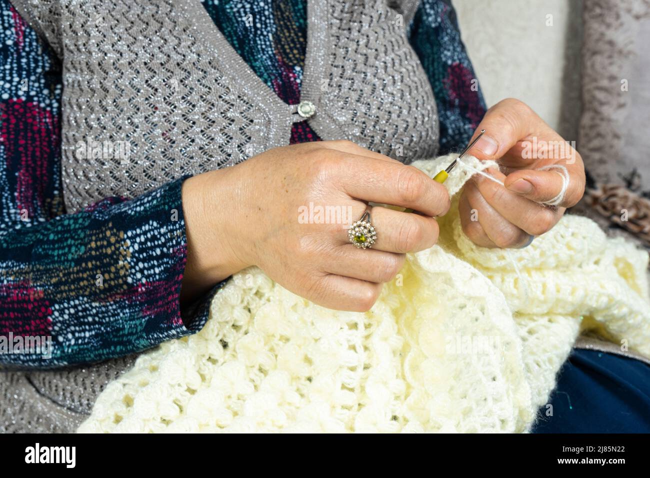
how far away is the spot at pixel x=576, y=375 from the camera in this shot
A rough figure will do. 0.63m.
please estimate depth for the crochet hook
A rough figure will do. 0.57m.
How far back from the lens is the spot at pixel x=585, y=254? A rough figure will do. 0.65m.
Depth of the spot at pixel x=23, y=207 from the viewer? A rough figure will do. 0.62m.
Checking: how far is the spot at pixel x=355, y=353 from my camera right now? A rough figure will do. 0.57m.
